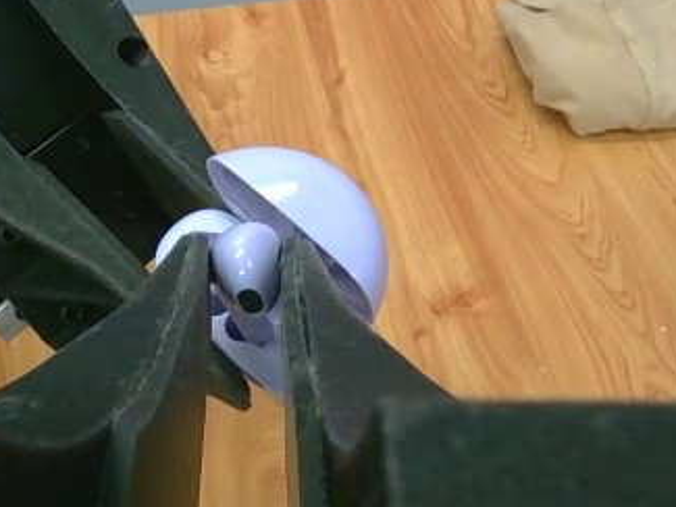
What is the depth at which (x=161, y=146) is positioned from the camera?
0.192 m

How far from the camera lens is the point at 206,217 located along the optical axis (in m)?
0.174

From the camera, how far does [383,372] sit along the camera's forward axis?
0.291 feet

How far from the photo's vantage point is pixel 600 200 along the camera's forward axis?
1.781ft

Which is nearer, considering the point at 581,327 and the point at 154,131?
the point at 154,131

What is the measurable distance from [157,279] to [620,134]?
1.707 feet

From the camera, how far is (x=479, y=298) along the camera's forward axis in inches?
19.40

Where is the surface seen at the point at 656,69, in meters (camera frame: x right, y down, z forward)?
(0.221, -0.129, 0.567)

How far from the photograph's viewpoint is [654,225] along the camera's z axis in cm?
53.0

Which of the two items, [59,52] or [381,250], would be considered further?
[59,52]

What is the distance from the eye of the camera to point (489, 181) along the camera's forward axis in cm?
54.9

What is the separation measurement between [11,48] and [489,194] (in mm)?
393

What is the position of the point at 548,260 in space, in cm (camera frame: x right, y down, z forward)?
(12.8, 0.3, 51.2)

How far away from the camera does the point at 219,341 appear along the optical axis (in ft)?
0.556

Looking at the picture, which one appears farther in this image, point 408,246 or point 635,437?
point 408,246

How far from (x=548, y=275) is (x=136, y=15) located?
394 millimetres

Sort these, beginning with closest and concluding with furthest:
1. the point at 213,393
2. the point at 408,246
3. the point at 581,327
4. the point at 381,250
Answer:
the point at 381,250 → the point at 213,393 → the point at 581,327 → the point at 408,246

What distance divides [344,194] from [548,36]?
45.1 cm

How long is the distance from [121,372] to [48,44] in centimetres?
13.9

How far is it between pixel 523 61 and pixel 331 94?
0.140m

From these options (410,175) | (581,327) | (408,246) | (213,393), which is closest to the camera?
(213,393)

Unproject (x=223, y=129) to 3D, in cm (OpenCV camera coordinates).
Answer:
(-8.3, -8.9, 57.5)

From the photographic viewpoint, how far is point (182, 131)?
7.70 inches
